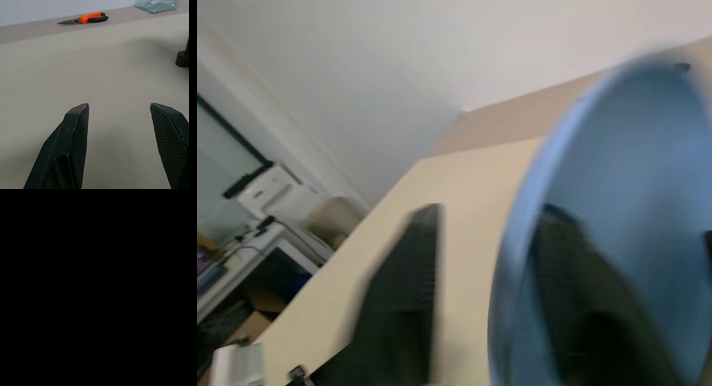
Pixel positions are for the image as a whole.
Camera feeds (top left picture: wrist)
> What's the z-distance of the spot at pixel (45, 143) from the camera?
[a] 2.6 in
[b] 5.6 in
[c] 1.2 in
a
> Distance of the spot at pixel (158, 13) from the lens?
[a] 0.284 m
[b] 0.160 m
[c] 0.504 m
c
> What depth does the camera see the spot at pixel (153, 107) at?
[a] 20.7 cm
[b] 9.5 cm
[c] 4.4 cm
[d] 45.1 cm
b
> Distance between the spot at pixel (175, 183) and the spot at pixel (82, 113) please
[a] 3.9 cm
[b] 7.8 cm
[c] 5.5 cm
c
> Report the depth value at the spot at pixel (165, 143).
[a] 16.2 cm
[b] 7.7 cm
b
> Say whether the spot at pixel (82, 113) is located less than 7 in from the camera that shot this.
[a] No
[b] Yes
b
